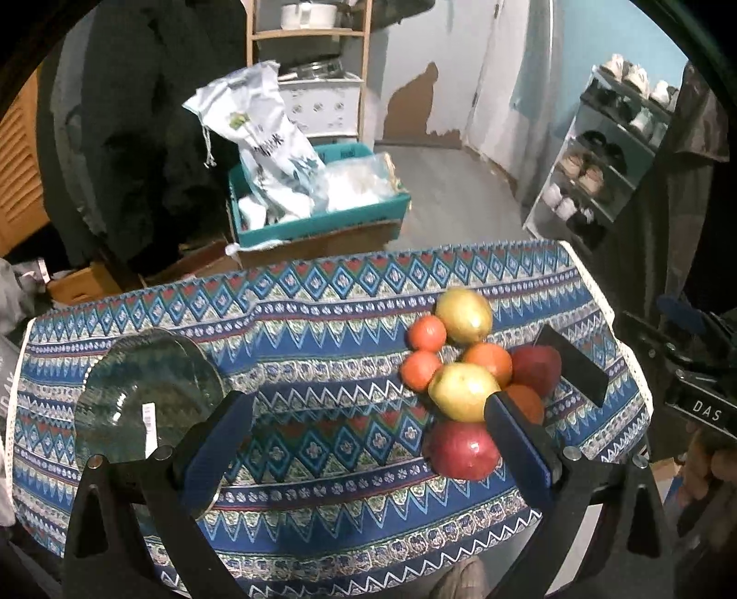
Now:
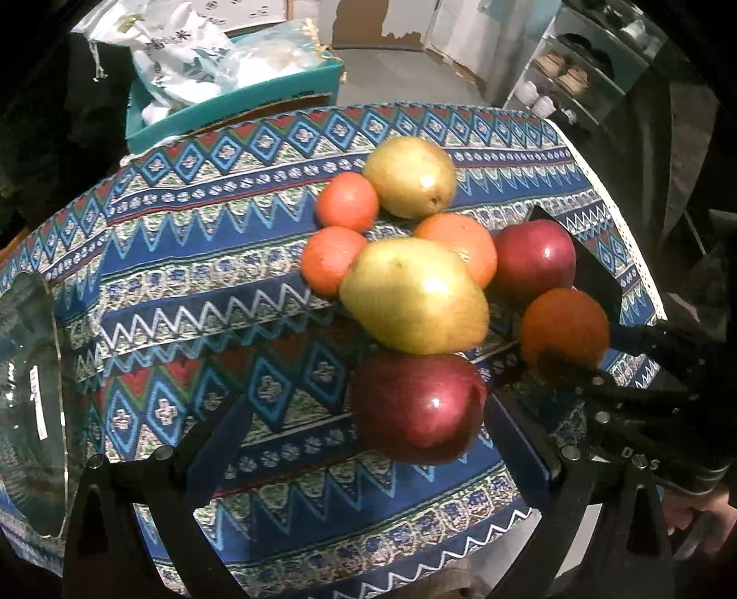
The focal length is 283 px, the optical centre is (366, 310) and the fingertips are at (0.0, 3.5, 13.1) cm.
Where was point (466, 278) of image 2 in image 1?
[494, 385]
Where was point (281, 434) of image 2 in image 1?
[385, 467]
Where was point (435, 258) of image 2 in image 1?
[480, 375]
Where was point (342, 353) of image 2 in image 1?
[420, 422]
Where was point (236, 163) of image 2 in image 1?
[350, 291]
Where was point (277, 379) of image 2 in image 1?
[384, 435]
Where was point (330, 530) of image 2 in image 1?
[407, 525]
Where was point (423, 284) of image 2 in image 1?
[473, 389]
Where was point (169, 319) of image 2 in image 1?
[317, 395]
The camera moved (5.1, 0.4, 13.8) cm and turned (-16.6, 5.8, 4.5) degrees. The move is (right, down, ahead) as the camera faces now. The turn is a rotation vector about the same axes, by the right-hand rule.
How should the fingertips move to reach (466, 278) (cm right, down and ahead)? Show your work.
Same point in image 1: (494, 385)
Lens distortion: too large to triangulate
Depth ≈ 12.8 cm
Right of the camera ≈ 4.7 cm
Down from the camera ≈ -1.5 cm
From the fingertips = (right, down, depth) - fingertips = (4.7, -1.5, 12.8) - (0.0, 3.5, 13.1) = (4.7, -5.0, -0.3) cm
Between the fingers? no
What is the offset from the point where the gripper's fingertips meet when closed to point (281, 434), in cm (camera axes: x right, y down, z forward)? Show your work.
Same point in image 1: (385, 467)
Lens distortion: too large to triangulate
Depth ≈ 15.2 cm
Right of the camera ≈ -5.1 cm
Down from the camera ≈ 7.4 cm
From the fingertips = (right, down, depth) - fingertips = (-5.1, 7.4, 15.2) - (0.0, 3.5, 13.1) = (-5.1, 3.9, 2.1) cm
Between the fingers? no
